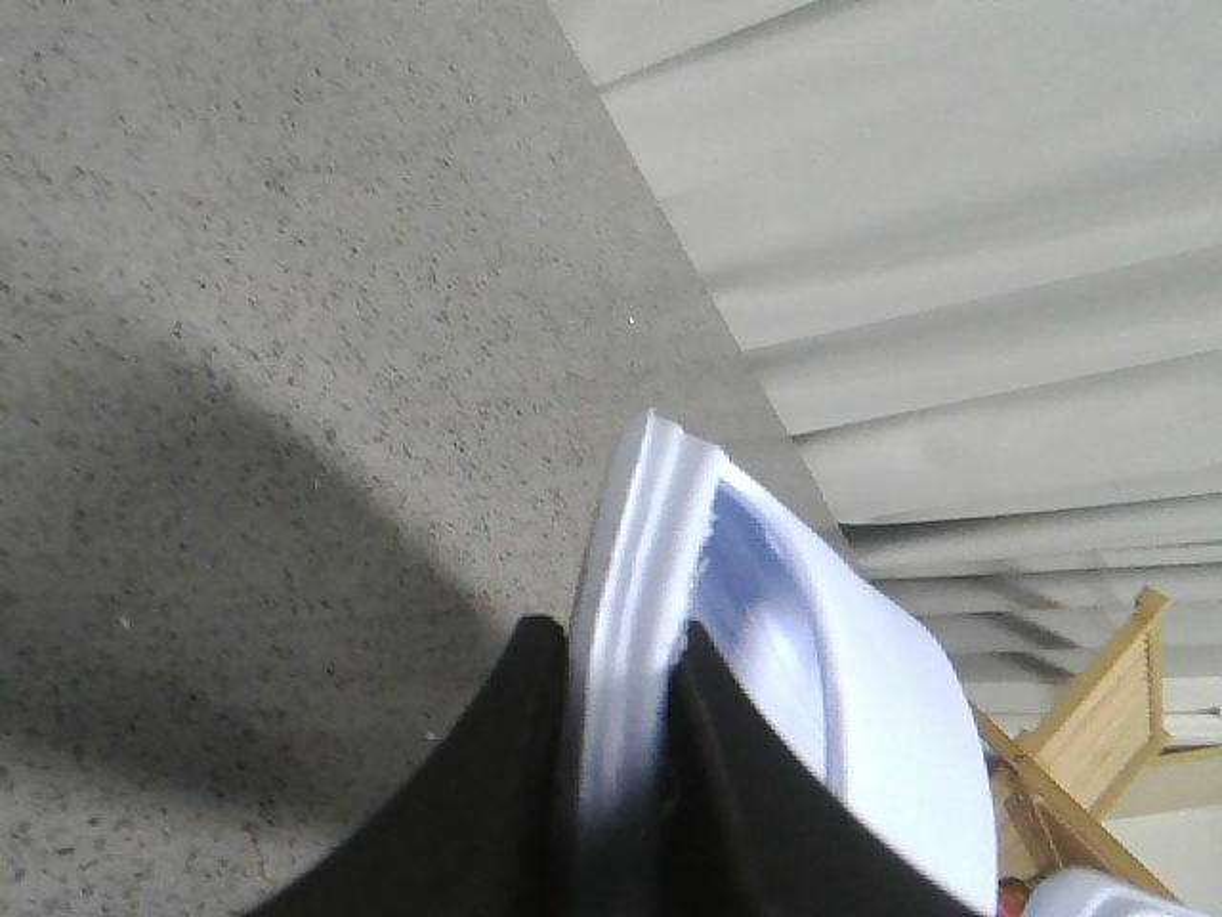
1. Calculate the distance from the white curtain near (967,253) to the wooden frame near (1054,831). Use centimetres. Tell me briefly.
Around 58.4 centimeters.
